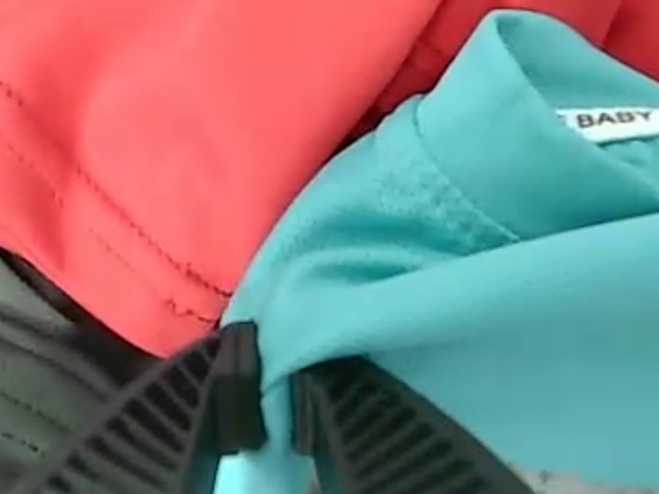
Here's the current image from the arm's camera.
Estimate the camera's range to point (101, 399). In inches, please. 6.2 inches
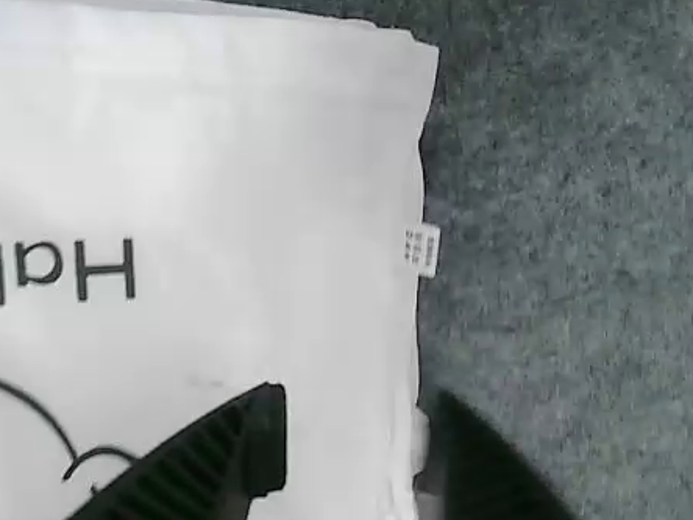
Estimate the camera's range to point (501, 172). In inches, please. 9.2 inches
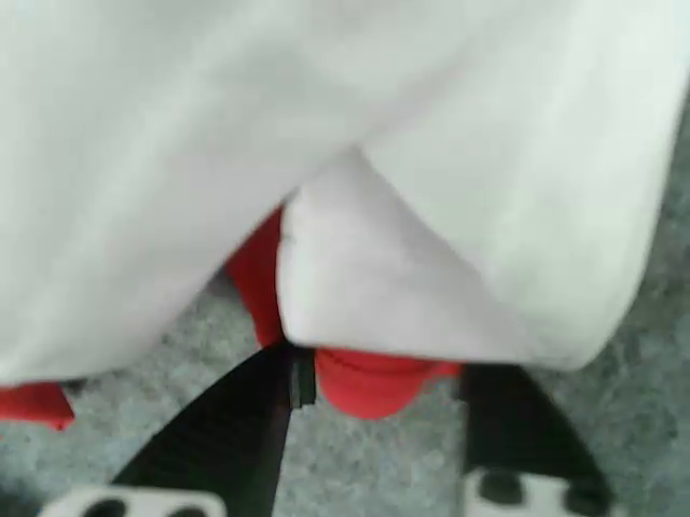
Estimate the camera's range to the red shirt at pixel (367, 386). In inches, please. 4.7 inches
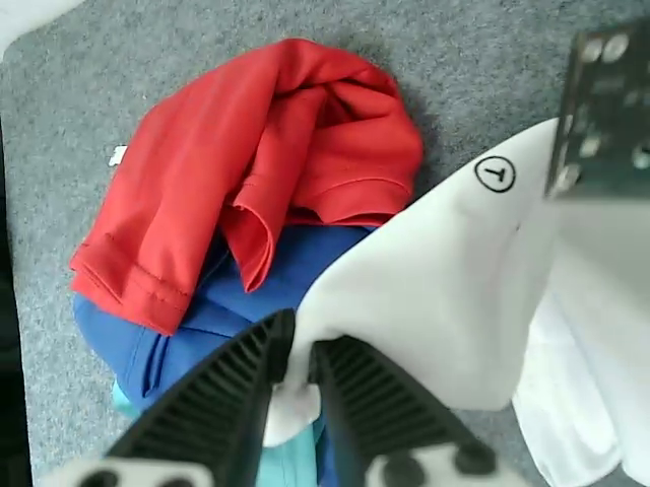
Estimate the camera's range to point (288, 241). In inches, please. 8.9 inches
